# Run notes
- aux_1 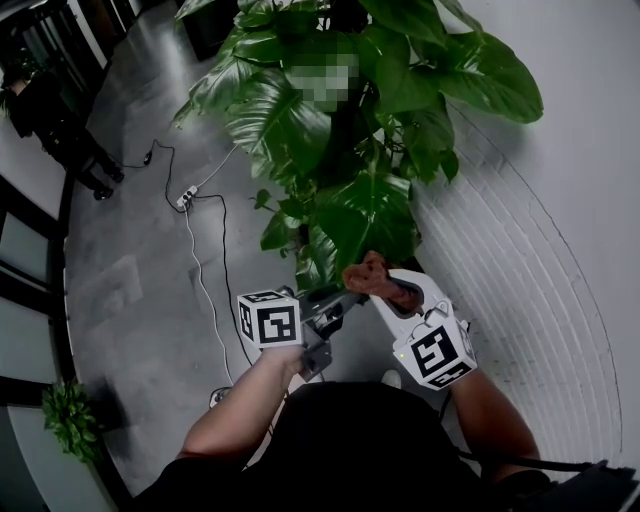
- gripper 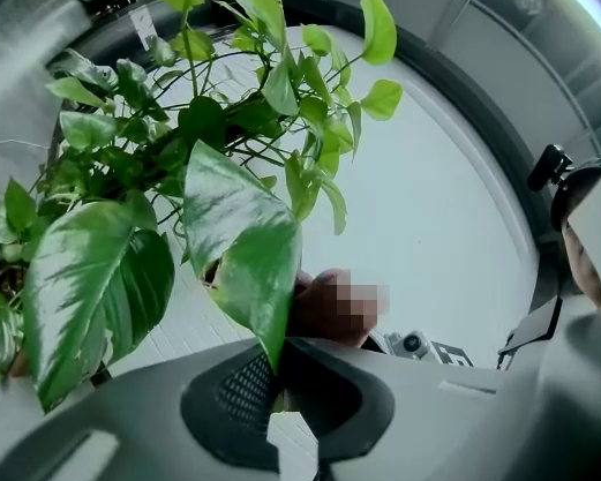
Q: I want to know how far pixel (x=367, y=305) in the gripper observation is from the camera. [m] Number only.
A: 0.086
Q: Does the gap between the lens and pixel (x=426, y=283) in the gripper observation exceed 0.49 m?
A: Yes.
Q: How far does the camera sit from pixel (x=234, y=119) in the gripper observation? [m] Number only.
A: 0.270
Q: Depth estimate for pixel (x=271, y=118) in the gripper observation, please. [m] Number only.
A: 0.310
